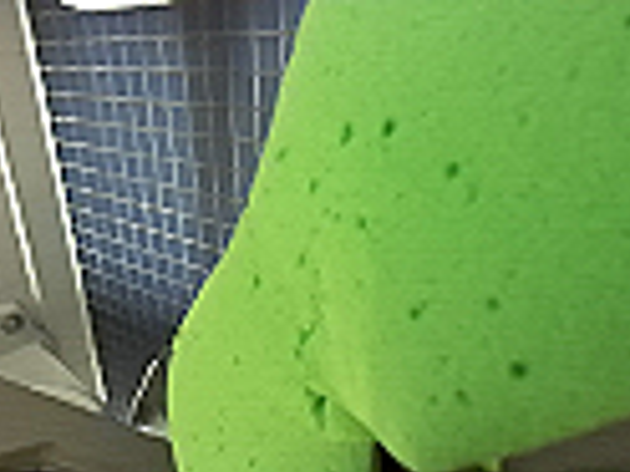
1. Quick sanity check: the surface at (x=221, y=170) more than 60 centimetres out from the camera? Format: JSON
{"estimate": true}
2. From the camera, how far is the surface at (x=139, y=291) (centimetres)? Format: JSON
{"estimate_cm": 100.1}
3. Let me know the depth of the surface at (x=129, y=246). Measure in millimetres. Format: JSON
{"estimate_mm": 965}
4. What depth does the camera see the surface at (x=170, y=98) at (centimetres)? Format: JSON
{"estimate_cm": 76.4}
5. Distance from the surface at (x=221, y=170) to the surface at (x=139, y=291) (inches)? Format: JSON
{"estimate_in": 16.4}
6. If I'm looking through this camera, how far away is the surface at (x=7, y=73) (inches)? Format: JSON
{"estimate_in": 36.4}
